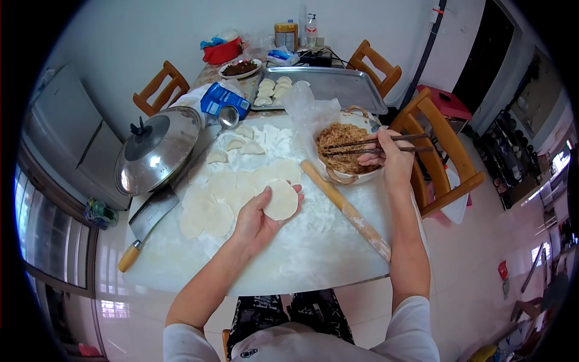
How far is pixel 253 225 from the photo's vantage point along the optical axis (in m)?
0.287

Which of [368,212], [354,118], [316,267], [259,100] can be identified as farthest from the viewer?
[259,100]

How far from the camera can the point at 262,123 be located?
50.7cm

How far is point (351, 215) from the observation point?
0.354 m

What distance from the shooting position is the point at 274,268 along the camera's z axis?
0.325 metres

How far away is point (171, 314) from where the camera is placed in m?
0.221

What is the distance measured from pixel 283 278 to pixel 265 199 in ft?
0.488

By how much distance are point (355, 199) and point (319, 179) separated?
0.090 m

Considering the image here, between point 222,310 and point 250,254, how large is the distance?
1.186 meters

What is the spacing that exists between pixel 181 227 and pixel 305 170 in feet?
1.024

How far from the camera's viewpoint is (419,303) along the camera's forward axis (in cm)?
23.0

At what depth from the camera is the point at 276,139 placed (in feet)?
1.554

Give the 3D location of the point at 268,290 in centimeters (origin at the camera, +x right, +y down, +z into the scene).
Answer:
(-5.8, 18.4, 30.2)

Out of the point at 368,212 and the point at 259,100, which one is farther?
the point at 259,100

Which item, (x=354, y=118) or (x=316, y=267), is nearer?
(x=316, y=267)

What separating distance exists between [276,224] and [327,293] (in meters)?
0.375

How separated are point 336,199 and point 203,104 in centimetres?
45.5

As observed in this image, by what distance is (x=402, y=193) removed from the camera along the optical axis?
25.7 centimetres

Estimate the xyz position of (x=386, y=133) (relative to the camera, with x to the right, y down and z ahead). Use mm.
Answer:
(141, -94, 270)

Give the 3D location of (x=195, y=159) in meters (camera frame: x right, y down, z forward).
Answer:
(-0.279, -0.084, 0.438)

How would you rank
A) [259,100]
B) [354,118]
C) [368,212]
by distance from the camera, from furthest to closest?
[259,100]
[354,118]
[368,212]

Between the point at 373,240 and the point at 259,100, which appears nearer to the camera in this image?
the point at 373,240

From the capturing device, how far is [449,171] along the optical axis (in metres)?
1.024
